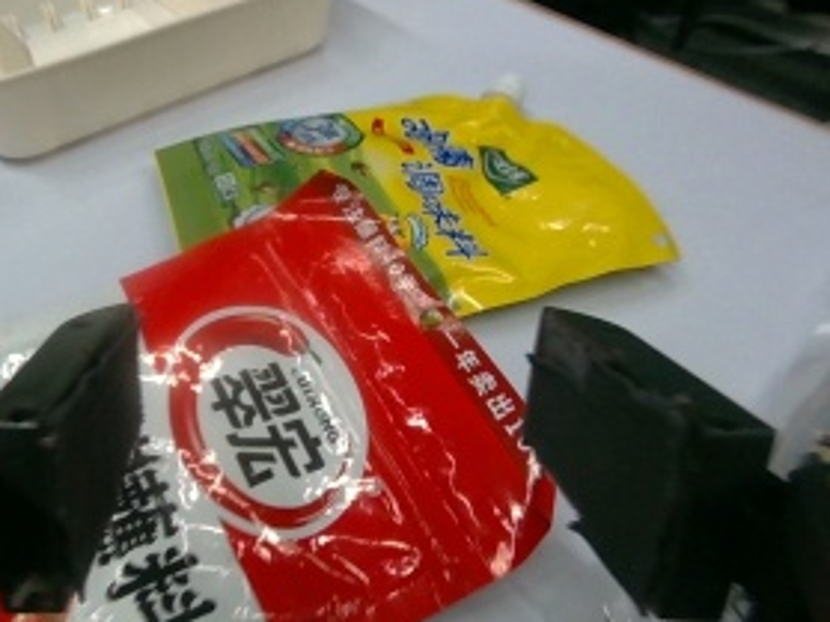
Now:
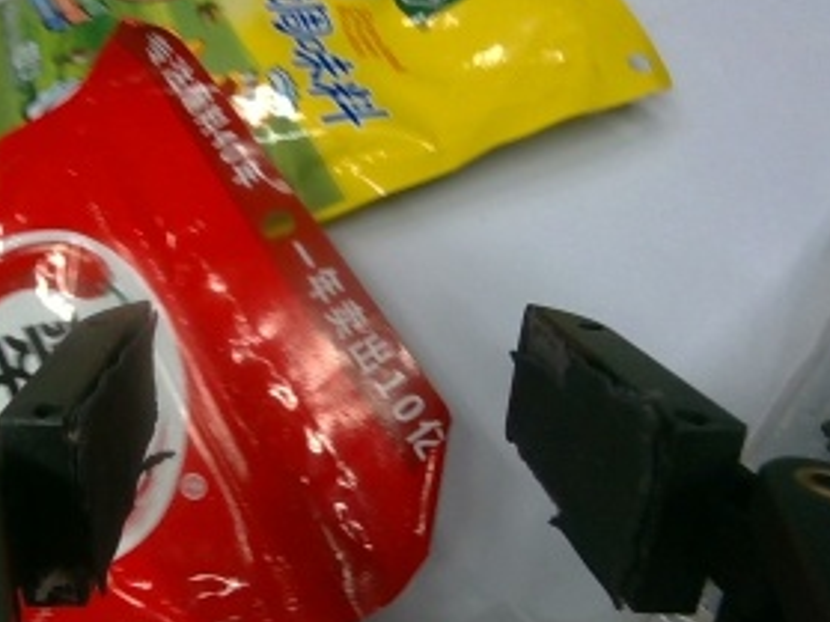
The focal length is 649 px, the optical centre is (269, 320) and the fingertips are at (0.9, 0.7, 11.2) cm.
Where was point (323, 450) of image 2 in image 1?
[458, 464]
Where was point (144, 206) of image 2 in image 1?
[331, 297]
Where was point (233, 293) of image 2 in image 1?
[398, 360]
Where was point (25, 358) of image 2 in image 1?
[239, 392]
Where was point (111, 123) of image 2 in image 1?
[305, 238]
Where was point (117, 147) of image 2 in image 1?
[310, 254]
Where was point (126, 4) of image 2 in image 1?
[297, 155]
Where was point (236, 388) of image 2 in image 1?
[401, 423]
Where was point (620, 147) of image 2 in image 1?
[643, 295]
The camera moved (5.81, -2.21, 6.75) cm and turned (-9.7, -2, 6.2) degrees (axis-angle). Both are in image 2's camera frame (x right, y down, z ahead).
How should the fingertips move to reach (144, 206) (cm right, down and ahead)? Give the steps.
In image 1: (331, 297)
Lens distortion: small
Without the rotation = (331, 297) rotated by (9.7, 2, -6.2) degrees = (347, 177)
Parallax in x = 347 − 144 = 203 px
Pixels from centre = 347 − 269 = 78 px
Depth = (focal length × move right − pixels from centre × move ahead) / parallax = (649 × 5.81 − 78 × 6.75) / 203 = (3770.69 − 526.5) / 203 = 3244.19 / 203 = 16.0 cm
Right of the camera = (x − centre x) × depth / focal length = (144 − 269) × 16.0 / 649 = -3.1 cm
Down from the camera = (y − centre y) × depth / focal length = (206 − 320) × 16.0 / 649 = -2.8 cm
Offset = (right, down, depth) − fingertips = (-3.1, -2.8, 16.0) − (0.9, 0.7, 11.2) = (-4.0, -3.5, 4.8) cm
If I closed now, would that point be between the fingertips? no
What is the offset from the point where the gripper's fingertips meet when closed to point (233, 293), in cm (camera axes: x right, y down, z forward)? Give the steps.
In image 1: (398, 360)
Lens distortion: small
Without the rotation = (398, 360) rotated by (9.7, 2, -6.2) degrees = (420, 234)
Parallax in x = 420 − 233 = 187 px
Pixels from centre = 420 − 269 = 151 px
Depth = (focal length × move right − pixels from centre × move ahead) / parallax = (649 × 5.81 − 151 × 6.75) / 187 = (3770.69 − 1019.25) / 187 = 2751.44 / 187 = 14.7 cm
Right of the camera = (x − centre x) × depth / focal length = (233 − 269) × 14.7 / 649 = -0.8 cm
Down from the camera = (y − centre y) × depth / focal length = (293 − 320) × 14.7 / 649 = -0.6 cm
Offset = (right, down, depth) − fingertips = (-0.8, -0.6, 14.7) − (0.9, 0.7, 11.2) = (-1.7, -1.3, 3.5) cm
If I closed now, would that point be between the fingertips? no
